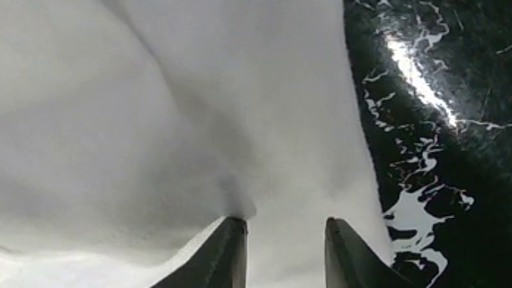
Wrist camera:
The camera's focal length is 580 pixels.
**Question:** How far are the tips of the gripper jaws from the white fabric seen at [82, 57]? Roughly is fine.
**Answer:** Estimated at 7 centimeters.

